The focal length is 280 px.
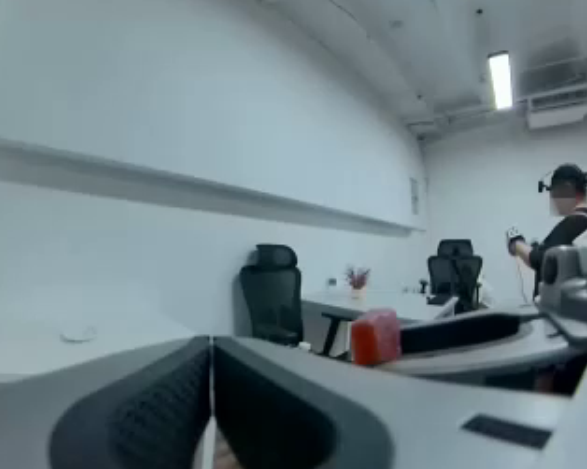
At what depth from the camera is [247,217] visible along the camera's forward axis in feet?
5.95

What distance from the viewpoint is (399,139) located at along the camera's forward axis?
391.5 centimetres

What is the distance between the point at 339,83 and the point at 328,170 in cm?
103.7

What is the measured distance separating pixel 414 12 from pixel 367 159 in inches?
61.45

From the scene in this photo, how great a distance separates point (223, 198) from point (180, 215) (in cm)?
31.9

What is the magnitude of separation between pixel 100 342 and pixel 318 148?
6.534 feet

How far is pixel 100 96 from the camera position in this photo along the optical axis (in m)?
0.93

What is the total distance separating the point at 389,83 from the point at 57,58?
11.330ft

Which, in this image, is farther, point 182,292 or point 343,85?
point 343,85

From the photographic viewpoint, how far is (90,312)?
1.05m

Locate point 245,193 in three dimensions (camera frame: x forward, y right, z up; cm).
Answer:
(180.1, -30.4, 26.6)

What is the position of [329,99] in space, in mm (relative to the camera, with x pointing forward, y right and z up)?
(2452, 373, 1212)

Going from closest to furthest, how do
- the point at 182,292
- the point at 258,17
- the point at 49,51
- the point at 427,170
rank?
the point at 49,51 → the point at 182,292 → the point at 258,17 → the point at 427,170

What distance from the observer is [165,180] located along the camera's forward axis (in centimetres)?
135.3

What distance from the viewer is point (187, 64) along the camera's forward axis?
1.29 m

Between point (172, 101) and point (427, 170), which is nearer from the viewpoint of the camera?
point (172, 101)

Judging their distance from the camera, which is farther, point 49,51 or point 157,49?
point 157,49

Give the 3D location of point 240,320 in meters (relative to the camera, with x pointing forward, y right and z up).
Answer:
(1.765, -0.323, -0.556)

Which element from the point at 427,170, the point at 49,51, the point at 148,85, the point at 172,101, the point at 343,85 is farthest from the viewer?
the point at 427,170

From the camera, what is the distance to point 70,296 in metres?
0.98

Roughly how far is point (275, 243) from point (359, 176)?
1.34 metres

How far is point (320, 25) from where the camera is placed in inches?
87.37

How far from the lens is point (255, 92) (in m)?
1.69
